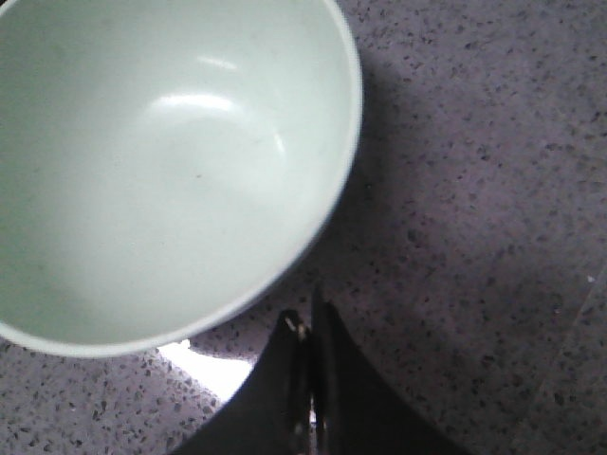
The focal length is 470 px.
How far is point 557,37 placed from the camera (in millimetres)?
181

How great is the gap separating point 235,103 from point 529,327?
0.131 m

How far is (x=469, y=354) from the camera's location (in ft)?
0.497

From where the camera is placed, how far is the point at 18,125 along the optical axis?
0.527 ft

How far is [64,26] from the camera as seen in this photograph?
0.161m

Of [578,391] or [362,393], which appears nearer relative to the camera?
[362,393]

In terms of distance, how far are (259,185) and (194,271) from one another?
1.57 inches

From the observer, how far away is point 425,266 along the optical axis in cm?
16.2

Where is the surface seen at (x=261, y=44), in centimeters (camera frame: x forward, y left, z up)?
(16.2, 1.4, 6.0)

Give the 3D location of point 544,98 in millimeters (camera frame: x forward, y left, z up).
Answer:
(174, -90, 44)

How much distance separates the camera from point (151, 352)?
0.169 metres

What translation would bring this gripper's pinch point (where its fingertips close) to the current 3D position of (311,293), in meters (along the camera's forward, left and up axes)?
(0.049, -0.001, 0.005)

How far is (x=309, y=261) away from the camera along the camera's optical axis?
0.170 m

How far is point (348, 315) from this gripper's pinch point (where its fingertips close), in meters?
0.047

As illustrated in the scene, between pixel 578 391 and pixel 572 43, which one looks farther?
pixel 572 43

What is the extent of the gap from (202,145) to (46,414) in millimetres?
113

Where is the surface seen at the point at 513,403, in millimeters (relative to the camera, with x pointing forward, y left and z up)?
(145, -66, -58)

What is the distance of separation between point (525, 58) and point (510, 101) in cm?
2.0

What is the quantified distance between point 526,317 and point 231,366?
9.9 centimetres

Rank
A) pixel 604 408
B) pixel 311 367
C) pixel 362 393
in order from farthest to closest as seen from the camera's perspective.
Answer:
1. pixel 604 408
2. pixel 311 367
3. pixel 362 393

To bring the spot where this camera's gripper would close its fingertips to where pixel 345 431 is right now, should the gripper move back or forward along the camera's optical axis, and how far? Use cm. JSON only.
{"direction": "back", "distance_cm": 5.1}

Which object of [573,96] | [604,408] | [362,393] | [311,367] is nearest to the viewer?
[362,393]

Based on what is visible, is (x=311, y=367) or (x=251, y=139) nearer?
(x=311, y=367)

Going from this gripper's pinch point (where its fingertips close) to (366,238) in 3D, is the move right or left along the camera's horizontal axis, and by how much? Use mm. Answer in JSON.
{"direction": "right", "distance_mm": 21}

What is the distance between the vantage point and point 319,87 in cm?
14.8

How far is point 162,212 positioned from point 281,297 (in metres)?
0.057

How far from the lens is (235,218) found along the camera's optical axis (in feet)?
0.576
